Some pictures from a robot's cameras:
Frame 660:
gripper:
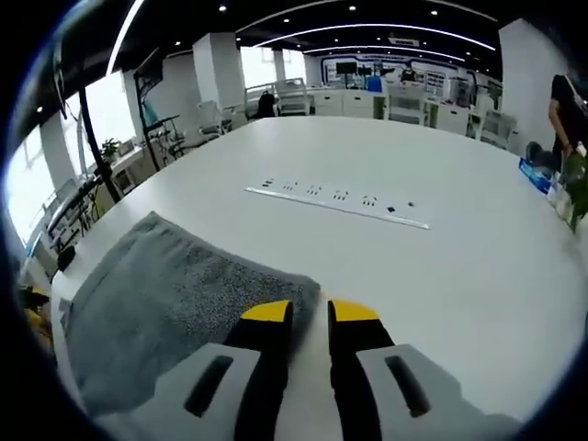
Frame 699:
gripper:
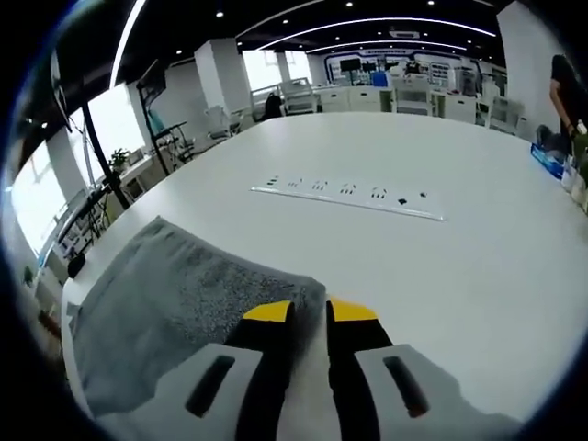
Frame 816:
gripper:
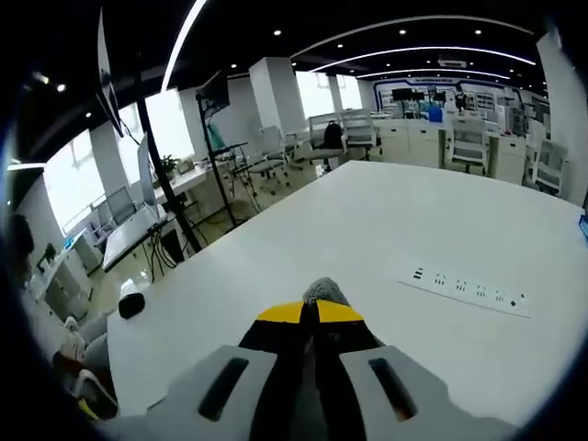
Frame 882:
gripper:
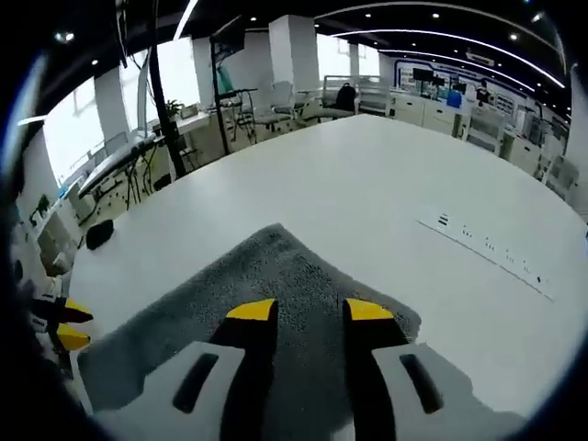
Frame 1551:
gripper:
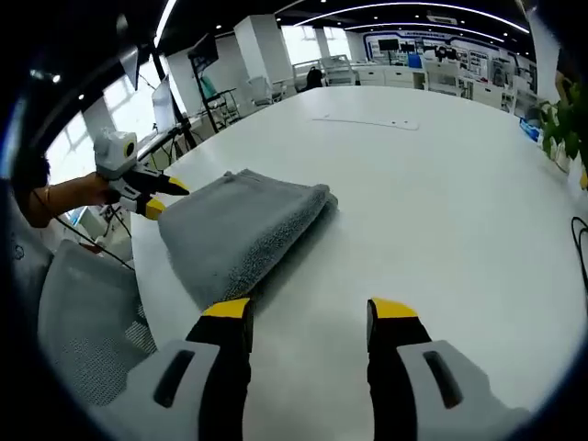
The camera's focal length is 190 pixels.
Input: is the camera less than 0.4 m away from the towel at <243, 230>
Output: Yep
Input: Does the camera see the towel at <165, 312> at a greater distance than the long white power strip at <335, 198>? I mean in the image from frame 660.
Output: Nope
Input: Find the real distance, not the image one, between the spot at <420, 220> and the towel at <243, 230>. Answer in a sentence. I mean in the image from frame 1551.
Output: A string stretched from the spot at <420, 220> to the towel at <243, 230> would measure 0.184 m.
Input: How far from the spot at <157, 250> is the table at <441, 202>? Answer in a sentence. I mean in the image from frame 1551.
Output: As the crow flies, the table at <441, 202> to the spot at <157, 250> is 0.434 m.
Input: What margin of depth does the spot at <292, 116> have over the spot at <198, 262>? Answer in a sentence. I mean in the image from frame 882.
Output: The camera's distance to the spot at <292, 116> is greater than its distance to the spot at <198, 262> by 2.520 m.
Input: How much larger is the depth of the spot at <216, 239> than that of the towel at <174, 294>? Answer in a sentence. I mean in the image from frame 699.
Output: Seen from the camera, the spot at <216, 239> lies further off than the towel at <174, 294> by about 0.064 m.
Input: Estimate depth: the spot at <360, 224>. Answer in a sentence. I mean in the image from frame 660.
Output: From the look of it, the spot at <360, 224> is 0.219 m from the camera.
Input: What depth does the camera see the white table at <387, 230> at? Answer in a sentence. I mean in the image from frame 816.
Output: The white table at <387, 230> lies at roughly 0.409 m from the camera.
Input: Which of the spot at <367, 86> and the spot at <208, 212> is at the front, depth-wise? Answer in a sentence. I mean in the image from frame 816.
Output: Of the two, the spot at <367, 86> and the spot at <208, 212>, the one nearest the camera is the spot at <208, 212>.
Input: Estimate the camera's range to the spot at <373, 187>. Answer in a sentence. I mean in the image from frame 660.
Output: The estimated depth of the spot at <373, 187> from the camera is 0.278 m.
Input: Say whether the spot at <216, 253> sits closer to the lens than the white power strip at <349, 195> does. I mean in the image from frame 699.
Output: Yep
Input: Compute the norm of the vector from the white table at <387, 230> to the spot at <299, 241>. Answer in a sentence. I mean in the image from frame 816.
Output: The spot at <299, 241> lies at a distance from the white table at <387, 230> of about 0.204 m.
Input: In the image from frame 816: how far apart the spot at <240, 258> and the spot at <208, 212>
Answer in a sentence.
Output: The direct distance between the spot at <240, 258> and the spot at <208, 212> works out to 2.638 m.
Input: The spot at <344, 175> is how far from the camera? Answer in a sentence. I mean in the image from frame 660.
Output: From where the picture was taken, the spot at <344, 175> is about 0.317 m away.
